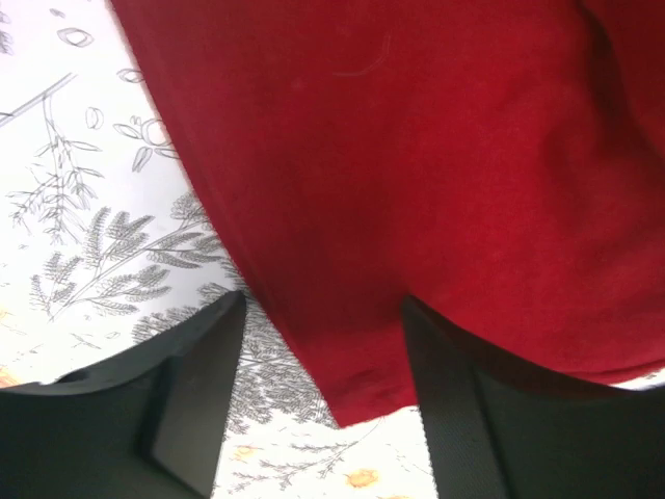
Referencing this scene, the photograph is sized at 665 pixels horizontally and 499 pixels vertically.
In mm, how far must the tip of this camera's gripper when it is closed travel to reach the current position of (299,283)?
12

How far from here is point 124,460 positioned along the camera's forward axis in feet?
0.213

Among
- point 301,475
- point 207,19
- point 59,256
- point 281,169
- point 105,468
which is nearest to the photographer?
point 105,468

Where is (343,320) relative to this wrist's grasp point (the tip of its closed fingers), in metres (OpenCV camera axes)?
(0.009, 0.007, 0.003)

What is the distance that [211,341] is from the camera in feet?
0.366

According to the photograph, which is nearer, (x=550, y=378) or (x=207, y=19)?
(x=550, y=378)

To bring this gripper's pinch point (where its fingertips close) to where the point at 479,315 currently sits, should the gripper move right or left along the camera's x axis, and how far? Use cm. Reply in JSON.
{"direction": "right", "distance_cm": 5.8}

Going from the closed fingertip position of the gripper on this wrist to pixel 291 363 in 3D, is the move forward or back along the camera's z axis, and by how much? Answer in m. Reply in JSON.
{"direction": "forward", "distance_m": 0.021}

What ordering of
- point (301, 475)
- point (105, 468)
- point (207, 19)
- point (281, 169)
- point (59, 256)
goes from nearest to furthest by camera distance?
point (105, 468)
point (207, 19)
point (281, 169)
point (59, 256)
point (301, 475)

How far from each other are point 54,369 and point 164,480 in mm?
128

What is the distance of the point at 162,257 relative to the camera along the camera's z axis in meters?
0.141

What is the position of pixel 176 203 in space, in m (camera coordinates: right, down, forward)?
(-0.047, -0.016, 0.129)

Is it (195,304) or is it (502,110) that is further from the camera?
(195,304)

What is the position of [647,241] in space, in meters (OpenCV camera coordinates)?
(0.102, -0.004, 0.127)

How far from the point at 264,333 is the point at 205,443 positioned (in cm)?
5.8

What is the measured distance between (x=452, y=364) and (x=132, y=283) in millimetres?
114

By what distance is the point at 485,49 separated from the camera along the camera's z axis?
3.93 inches

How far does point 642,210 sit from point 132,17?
153 millimetres

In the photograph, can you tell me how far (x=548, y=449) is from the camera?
0.055 m

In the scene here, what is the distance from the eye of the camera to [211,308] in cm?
12.6

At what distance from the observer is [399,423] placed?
0.193m

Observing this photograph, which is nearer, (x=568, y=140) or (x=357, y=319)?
(x=568, y=140)

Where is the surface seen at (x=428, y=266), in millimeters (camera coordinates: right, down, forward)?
(35, 4, 137)

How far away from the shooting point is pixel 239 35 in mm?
99

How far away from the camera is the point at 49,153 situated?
0.394ft

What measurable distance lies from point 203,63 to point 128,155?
37mm

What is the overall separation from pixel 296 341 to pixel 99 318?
0.254ft
